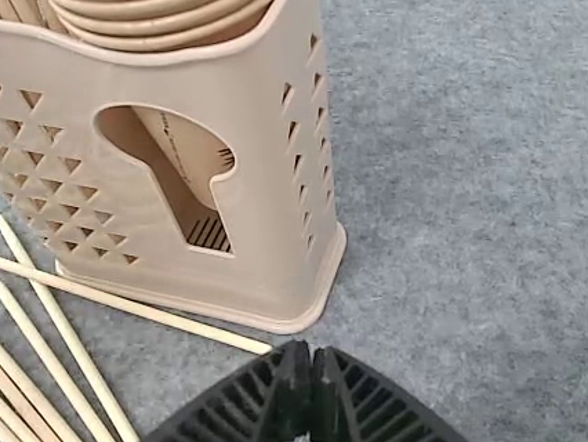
[request] What's the depth of the surface at 461,25 in this frame, in cm? Tell me briefly.
[reply] Approximately 42.8 cm.
[request] The surface at 463,10 or the basket at pixel 251,171: which one is farther away from the camera? Answer in a sentence.
[reply] I'd go with the surface at 463,10.
[request] Less than 20 cm between the lens and the surface at 445,169? Reply YES or NO.
[reply] NO.
[request] how far away is the surface at 496,357 from the camera in this shot
Use cm. Answer in a sentence.
[reply] Its depth is about 27.1 cm.
[request] depth of the surface at 46,66
Use cm. Tell me briefly.
[reply] Somewhere near 20.0 cm.
[request] In terms of distance from the camera, does the surface at 441,60 exceed the surface at 367,323? Reply YES or NO.
[reply] YES.
[request] Let me check the distance from the surface at 445,169 to the basket at pixel 251,171. Use cm. Tell me briefly.
[reply] Close to 16.7 cm.
[request] How far apart, point to point, are the surface at 441,60 and the surface at 46,66, in cm? Answer in a sentence.
[reply] That's roughly 27.5 cm.
